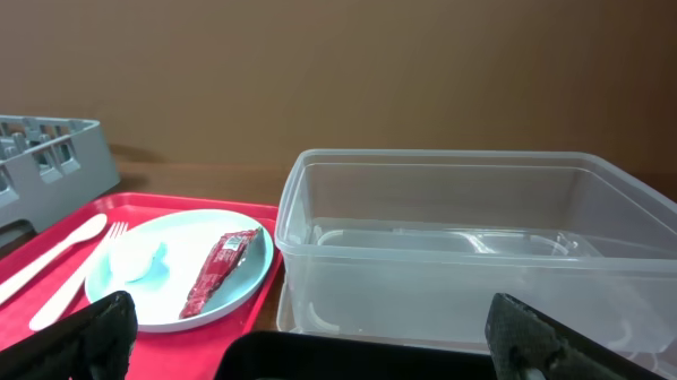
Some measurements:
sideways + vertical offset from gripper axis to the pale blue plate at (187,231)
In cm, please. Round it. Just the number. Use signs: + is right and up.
(-15, -17)
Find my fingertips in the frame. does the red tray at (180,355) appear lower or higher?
lower
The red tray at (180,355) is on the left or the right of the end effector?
left
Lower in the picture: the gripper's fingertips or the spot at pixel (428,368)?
the spot at pixel (428,368)
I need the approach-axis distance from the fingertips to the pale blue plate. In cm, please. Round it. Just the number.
30
